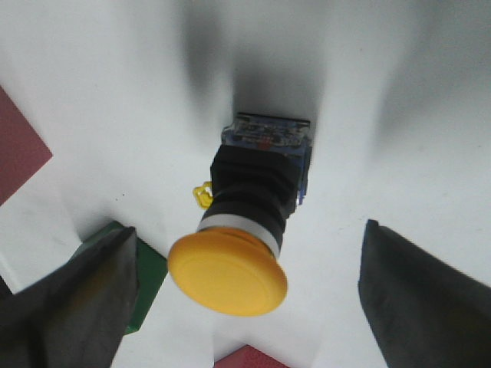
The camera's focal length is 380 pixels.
Input: open gripper how much for the yellow cap at (224,267), in cm? Reply in plain English.
Output: The span of the yellow cap at (224,267) from edge to edge is 3.5 centimetres.
Input: Tell me how far into the scene the yellow cap at (224,267) sits, measured from the camera. I need it in cm. Reply in plain English.
Output: From where the picture was taken, the yellow cap at (224,267) is about 10.3 centimetres away.
